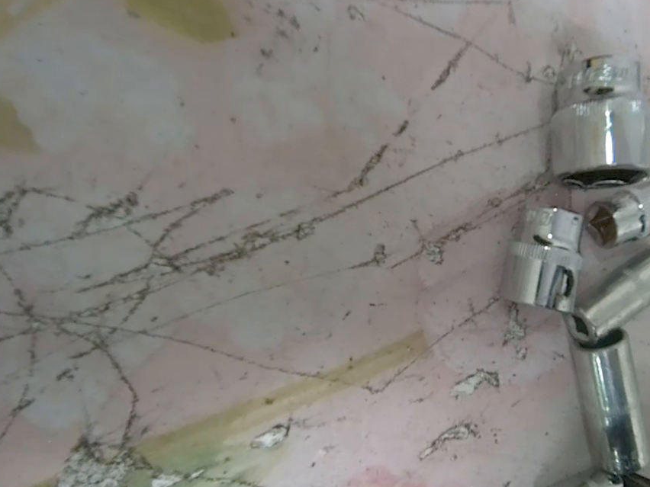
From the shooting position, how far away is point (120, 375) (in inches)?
5.80

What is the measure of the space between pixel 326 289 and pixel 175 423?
0.051 meters

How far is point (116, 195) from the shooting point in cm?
14.5

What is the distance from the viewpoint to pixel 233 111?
0.148 meters

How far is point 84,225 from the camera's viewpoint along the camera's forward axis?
14.4cm

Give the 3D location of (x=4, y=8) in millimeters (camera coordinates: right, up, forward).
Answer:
(-68, 49, 139)

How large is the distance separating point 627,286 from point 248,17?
0.460 feet

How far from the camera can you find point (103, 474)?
14.8 centimetres

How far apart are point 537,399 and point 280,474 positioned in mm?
89

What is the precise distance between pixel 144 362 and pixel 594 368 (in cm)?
13.5

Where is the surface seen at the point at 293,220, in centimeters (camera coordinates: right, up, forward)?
(-0.7, 0.6, 15.2)

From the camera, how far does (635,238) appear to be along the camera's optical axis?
0.157 metres

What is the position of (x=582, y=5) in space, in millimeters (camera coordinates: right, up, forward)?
(88, 77, 163)

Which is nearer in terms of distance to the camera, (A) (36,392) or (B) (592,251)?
(A) (36,392)

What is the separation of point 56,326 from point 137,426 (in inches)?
1.20

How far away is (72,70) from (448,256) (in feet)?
0.348

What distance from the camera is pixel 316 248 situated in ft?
0.503

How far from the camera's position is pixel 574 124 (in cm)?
14.2

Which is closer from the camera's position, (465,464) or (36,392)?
(36,392)

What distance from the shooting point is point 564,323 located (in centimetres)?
17.0
